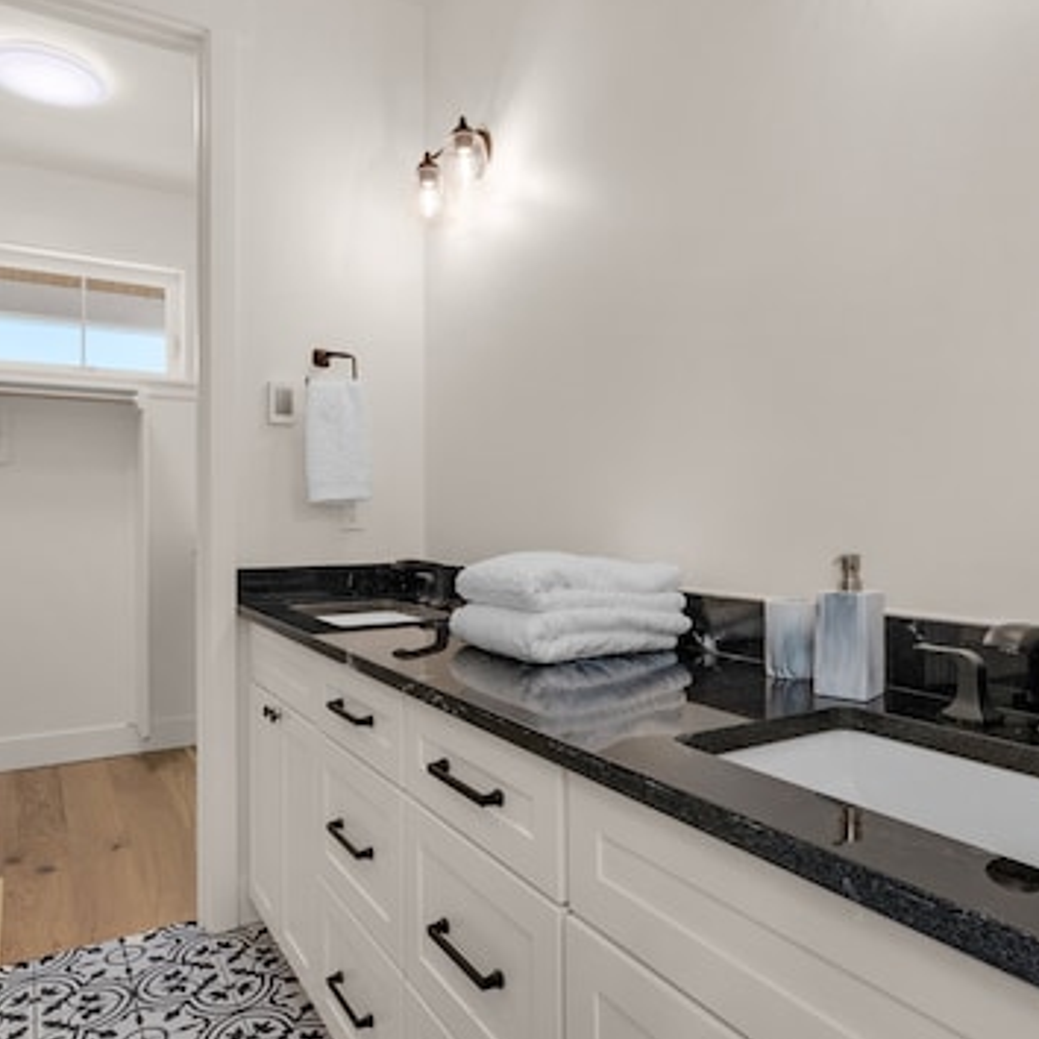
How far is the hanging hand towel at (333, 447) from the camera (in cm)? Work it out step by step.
Opposite edges: (334, 375), (338, 503)
Real span ≈ 33.5 cm
Span in the image = √((338 - 334)² + (503 - 375)²) = 128 px
Focal length ≈ 870 px
Distance = focal length · real span / span in the image = 870 · 33.5 / 128 = 227.7 cm
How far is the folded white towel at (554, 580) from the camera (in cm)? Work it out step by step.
Opposite edges: (454, 582), (682, 580)
Real span ≈ 38.1 cm
Span in the image = √((682 - 454)² + (582 - 580)²) = 228 px
Distance = focal length · real span / span in the image = 870 · 38.1 / 228 = 145.4 cm
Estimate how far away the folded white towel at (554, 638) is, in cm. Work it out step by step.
Opposite edges: (450, 633), (678, 641)
Real span ≈ 36.6 cm
Span in the image = √((678 - 450)² + (641 - 633)²) = 228 px
Distance = focal length · real span / span in the image = 870 · 36.6 / 228 = 139.7 cm
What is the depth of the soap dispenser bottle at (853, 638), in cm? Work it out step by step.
Opposite edges: (849, 553), (849, 703)
Real span ≈ 20.2 cm
Span in the image = 703 - 553 = 150 px
Distance = focal length · real span / span in the image = 870 · 20.2 / 150 = 117.2 cm
